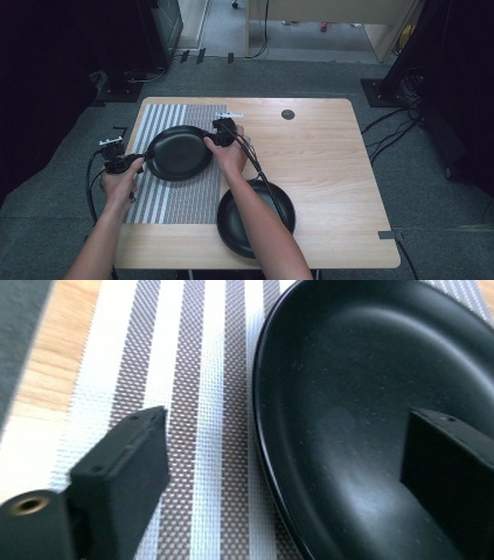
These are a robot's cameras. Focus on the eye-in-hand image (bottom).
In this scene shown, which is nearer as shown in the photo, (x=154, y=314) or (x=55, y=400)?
(x=55, y=400)

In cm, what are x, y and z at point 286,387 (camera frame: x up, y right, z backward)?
(1.5, 1.8, -15.1)

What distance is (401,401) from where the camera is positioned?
186 mm

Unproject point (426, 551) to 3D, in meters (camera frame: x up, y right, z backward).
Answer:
(-0.060, 0.081, -0.149)

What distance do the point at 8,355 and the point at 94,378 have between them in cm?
80.0

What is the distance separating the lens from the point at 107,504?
67 millimetres

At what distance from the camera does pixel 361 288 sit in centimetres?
19.2

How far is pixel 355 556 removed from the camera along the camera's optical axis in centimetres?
13.2

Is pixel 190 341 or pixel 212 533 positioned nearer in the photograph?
pixel 212 533

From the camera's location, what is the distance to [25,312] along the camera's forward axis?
81.6cm

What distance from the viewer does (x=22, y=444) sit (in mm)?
117

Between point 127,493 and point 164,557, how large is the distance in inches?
2.15

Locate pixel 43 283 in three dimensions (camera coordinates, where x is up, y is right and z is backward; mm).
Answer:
(356, -530, -865)

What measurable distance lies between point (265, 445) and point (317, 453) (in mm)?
42

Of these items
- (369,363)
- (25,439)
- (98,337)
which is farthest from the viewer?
(369,363)

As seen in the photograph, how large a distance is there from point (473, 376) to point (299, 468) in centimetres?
15.5

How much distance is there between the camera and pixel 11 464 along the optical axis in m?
0.114

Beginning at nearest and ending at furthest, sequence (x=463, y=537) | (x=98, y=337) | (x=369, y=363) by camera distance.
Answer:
(x=463, y=537)
(x=98, y=337)
(x=369, y=363)

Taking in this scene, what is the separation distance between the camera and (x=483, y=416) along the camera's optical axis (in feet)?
0.669

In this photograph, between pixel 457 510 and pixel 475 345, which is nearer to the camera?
pixel 457 510

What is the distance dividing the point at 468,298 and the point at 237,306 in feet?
0.744

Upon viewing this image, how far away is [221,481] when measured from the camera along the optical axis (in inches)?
5.35

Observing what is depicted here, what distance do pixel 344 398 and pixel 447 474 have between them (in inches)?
3.74
